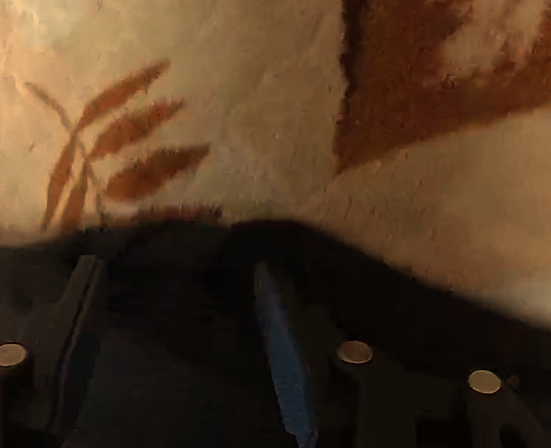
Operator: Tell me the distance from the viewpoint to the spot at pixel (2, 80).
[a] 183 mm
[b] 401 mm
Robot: a
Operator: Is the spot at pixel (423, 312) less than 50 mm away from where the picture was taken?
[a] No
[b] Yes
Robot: a
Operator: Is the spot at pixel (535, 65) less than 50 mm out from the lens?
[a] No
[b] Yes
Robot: a
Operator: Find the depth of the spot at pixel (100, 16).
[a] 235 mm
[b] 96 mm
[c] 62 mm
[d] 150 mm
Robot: d
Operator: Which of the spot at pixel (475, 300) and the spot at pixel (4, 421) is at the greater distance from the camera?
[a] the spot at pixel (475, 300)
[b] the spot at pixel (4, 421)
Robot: a
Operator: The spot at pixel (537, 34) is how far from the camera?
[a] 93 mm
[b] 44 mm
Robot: a
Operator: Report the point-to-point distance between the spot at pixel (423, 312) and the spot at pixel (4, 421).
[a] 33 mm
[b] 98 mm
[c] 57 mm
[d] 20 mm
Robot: b
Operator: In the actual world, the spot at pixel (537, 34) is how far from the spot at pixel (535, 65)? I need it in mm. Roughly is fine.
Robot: 8 mm
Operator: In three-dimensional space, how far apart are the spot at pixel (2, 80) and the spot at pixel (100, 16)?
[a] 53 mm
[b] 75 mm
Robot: b
